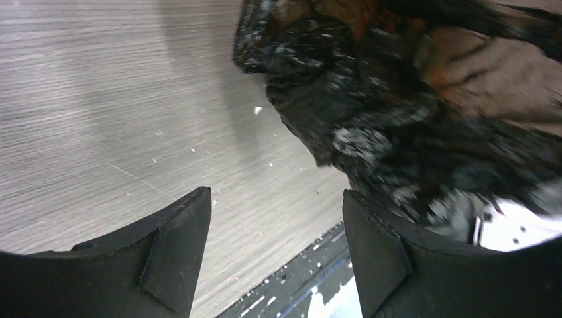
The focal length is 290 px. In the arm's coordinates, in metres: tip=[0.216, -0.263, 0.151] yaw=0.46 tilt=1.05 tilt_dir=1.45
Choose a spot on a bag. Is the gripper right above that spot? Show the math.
Bag: at (371, 113)
Going straight down, the gripper lands at: (170, 174)
Offset right in the picture ≈ 0.066 m
Offset up in the picture ≈ 0.045 m
Picture right, in the arm's axes = (cos(yaw), sin(yaw)) = (cos(0.46), sin(0.46)) = (0.896, 0.444)
Picture up, in the arm's axes = (-sin(yaw), cos(yaw)) = (-0.444, 0.896)
Move = offset right * picture right + offset up * picture up = 0.066 * (0.896, 0.444) + 0.045 * (-0.444, 0.896) = (0.039, 0.070) m
New position = tip + move = (0.216, -0.263) + (0.039, 0.070) = (0.255, -0.193) m
Length of the move = sqrt(0.039^2 + 0.070^2) = 0.080 m
Lined up (within 0.02 m)? 0.080 >= 0.02, so no
